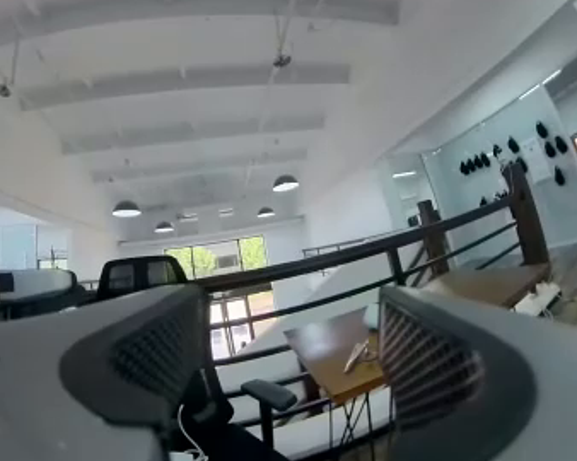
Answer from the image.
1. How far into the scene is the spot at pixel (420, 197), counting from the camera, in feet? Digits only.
15
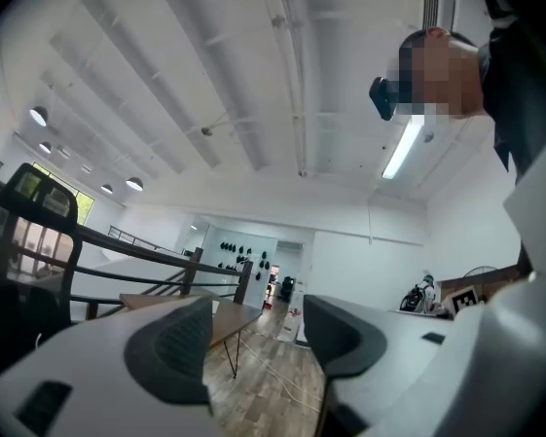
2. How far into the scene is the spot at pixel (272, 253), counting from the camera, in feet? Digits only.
15
